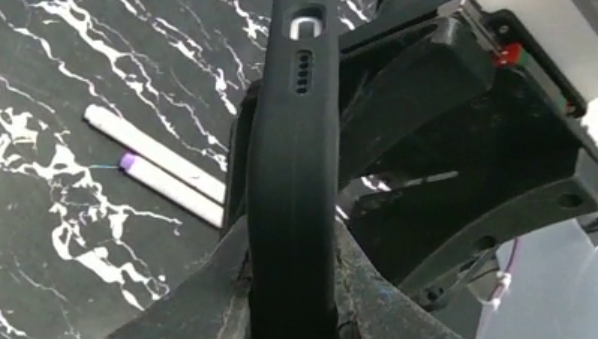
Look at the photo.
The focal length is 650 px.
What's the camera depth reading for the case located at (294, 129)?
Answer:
~94 mm
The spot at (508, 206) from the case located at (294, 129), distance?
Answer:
~138 mm
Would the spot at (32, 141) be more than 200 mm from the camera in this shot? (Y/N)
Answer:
Y
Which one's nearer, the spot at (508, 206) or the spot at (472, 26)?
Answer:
The spot at (472, 26)
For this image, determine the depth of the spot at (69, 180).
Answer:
~404 mm
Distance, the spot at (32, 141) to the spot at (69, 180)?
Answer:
~33 mm
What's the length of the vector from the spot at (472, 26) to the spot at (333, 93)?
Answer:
~96 mm
